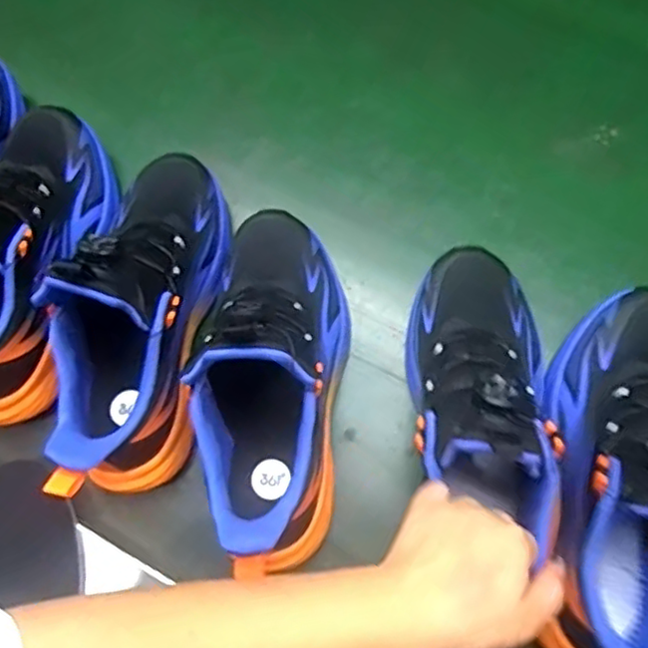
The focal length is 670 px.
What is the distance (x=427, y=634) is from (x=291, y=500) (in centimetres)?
12.9

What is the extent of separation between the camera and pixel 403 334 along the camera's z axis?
533 millimetres

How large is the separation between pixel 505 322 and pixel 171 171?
0.918ft

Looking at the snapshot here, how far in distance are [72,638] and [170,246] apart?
287mm

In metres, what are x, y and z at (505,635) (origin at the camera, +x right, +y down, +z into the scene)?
(0.087, 0.149, 0.322)

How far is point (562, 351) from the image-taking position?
49.9 cm

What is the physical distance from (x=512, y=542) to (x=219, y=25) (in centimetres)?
54.4

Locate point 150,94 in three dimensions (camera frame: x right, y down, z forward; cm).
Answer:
(-16.9, -22.4, 65.3)

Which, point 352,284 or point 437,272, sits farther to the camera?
point 352,284

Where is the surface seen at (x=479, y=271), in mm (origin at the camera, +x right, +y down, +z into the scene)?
(113, -38, 490)

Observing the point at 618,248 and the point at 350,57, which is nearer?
the point at 618,248

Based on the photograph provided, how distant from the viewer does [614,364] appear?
0.456 m

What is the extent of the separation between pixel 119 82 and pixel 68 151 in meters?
0.150

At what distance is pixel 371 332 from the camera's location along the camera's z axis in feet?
1.761

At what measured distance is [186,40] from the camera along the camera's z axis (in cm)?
65.4

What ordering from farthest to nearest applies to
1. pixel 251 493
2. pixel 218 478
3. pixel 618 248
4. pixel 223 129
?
pixel 223 129 > pixel 618 248 > pixel 251 493 > pixel 218 478

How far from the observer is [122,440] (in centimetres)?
42.6

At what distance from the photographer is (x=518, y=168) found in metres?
0.578

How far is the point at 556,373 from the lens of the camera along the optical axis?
1.601 feet

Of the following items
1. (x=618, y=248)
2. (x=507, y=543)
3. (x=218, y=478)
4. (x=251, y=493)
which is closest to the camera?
(x=507, y=543)

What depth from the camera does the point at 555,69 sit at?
61.5 centimetres

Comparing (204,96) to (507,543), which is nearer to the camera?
(507,543)

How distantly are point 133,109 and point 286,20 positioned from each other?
0.173m
